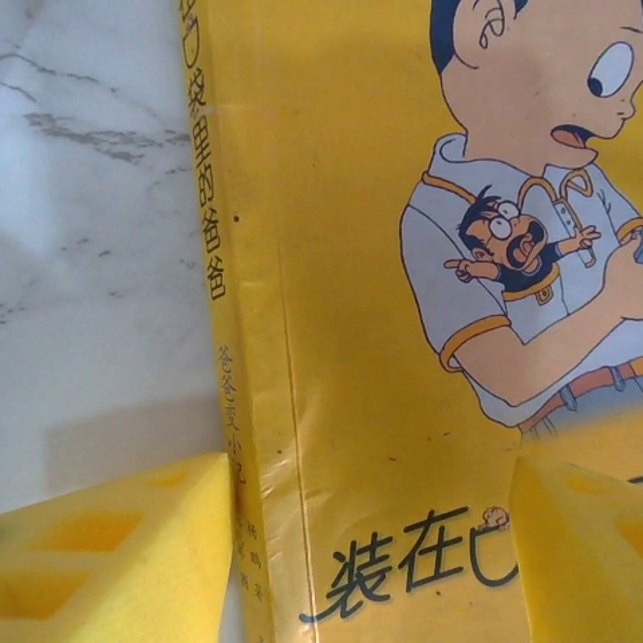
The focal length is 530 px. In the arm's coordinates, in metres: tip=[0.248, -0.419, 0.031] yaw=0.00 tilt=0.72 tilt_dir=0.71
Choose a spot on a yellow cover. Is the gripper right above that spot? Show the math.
Yellow cover: pixel (450, 288)
Where the gripper would land: (352, 468)
Offset right in the image ≈ 0.021 m
Offset up in the image ≈ 0.035 m
Image right, in the arm's axes = (cos(yaw), sin(yaw)) = (cos(0.00), sin(0.00)) = (1.000, 0.000)
Image up, in the arm's axes = (-sin(yaw), cos(yaw)) = (0.000, 1.000)
Move = offset right * image right + offset up * image up = 0.021 * (1.000, 0.000) + 0.035 * (0.000, 1.000) = (0.021, 0.035) m
Target = tip + move = (0.248, -0.419) + (0.021, 0.035) = (0.269, -0.384) m
Length of the move = sqrt(0.021^2 + 0.035^2) = 0.041 m
Lined up (within 0.02 m)? 0.041 >= 0.02, so no
